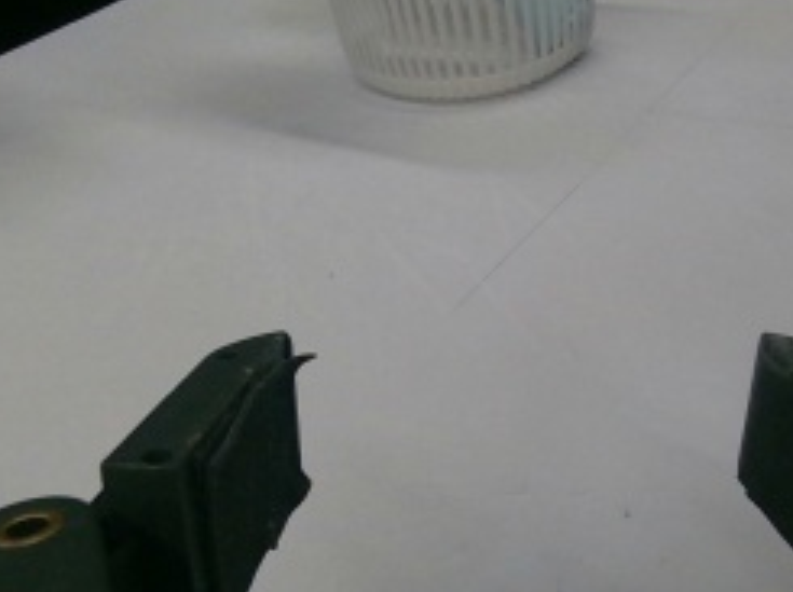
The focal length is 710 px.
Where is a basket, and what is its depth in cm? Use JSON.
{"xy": [454, 37], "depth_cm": 29.0}
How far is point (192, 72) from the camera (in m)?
0.417
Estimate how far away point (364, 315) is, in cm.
21.5
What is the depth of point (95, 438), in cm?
19.6
